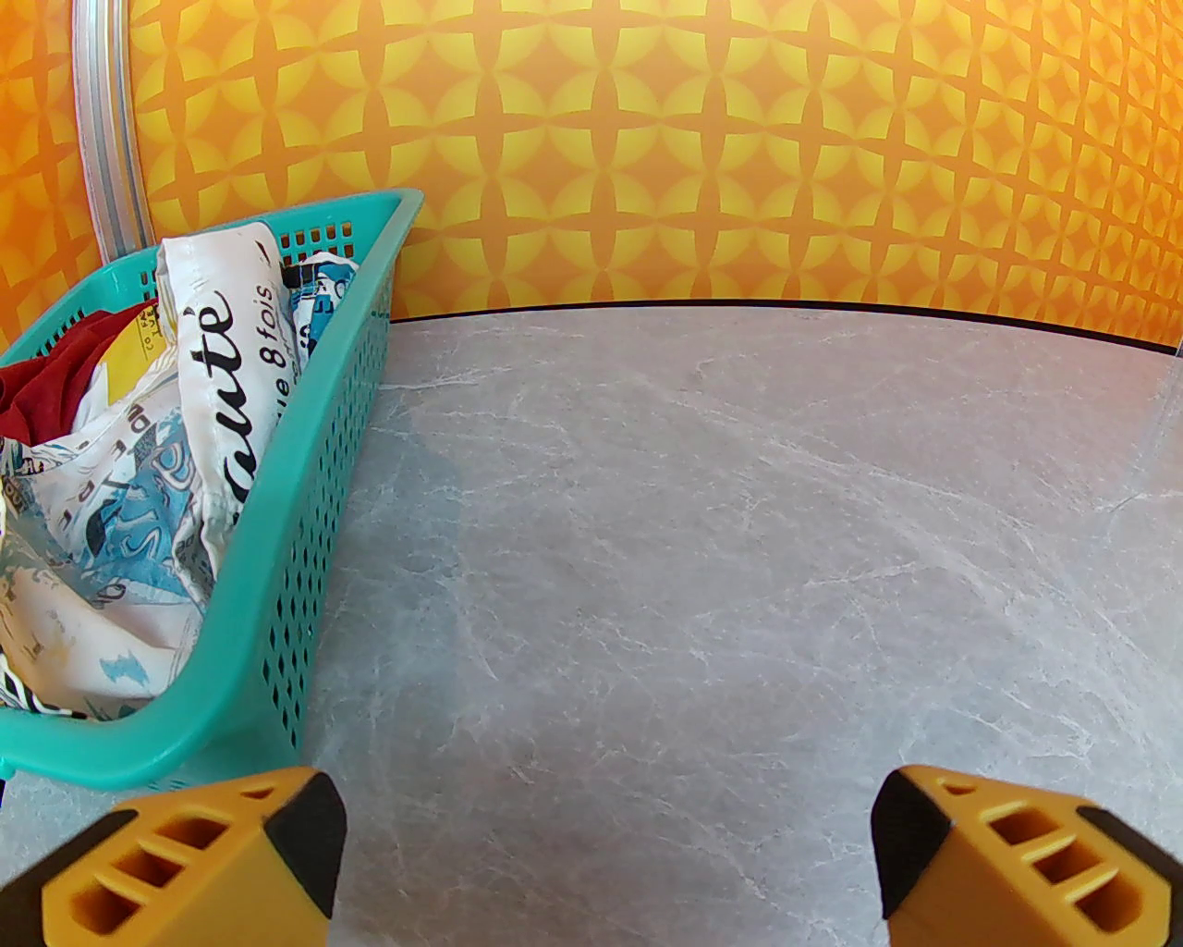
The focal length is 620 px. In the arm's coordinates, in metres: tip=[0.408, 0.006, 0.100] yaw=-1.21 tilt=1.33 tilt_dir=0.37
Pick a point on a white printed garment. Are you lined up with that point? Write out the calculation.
White printed garment: pixel (140, 498)
Where the gripper would land, going straight down: (569, 889)
Gap right in the image ≈ -0.149 m
Gap up in the image ≈ 0.093 m
Image right, in the arm's axes = (cos(yaw), sin(yaw)) = (cos(-1.21), sin(-1.21)) = (0.353, -0.936)
Image up, in the arm's axes = (-sin(yaw), cos(yaw)) = (0.936, 0.353)
Move = gap right × image right + gap up × image up = -0.149 × (0.353, -0.936) + 0.093 × (0.936, 0.353) = (0.034, 0.172) m
Goal = tip + move = (0.408, 0.006) + (0.034, 0.172) = (0.442, 0.178) m
Length of the move = √(0.034² + 0.172²) = 0.175 m
Lined up (within 0.02 m)? 0.175 ≥ 0.02, so no
